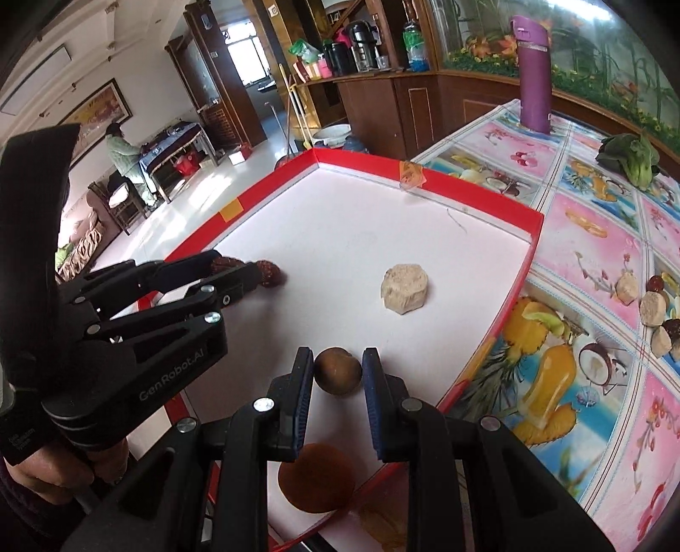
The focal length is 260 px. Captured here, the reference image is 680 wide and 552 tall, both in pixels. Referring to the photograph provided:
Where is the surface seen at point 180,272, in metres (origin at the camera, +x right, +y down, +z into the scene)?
(-0.101, -0.009, 0.148)

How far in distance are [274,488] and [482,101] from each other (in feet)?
4.789

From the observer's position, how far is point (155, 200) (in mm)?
2764

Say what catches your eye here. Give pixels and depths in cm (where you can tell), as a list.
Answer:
- round brown fruit (338,374): 12.0 cm
- fruit-print tablecloth (595,238)
- person (123,157)
- beige chunk (404,289): 14.0 cm

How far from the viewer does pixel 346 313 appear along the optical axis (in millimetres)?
162

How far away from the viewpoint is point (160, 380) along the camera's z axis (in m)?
0.070

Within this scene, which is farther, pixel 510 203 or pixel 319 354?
pixel 510 203

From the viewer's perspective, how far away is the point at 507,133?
0.298 m

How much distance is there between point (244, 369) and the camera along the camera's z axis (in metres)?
0.154

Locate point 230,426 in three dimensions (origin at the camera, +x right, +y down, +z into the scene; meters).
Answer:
(-0.032, 0.041, 0.065)

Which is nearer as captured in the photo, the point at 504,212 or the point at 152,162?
the point at 504,212

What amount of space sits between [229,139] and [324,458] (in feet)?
13.318

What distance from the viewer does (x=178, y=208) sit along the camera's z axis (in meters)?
2.483

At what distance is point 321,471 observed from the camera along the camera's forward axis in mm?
85

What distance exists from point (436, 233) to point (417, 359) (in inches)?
3.98

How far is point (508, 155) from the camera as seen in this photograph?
10.19 inches

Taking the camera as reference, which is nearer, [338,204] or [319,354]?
[319,354]

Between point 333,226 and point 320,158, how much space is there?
0.122 metres
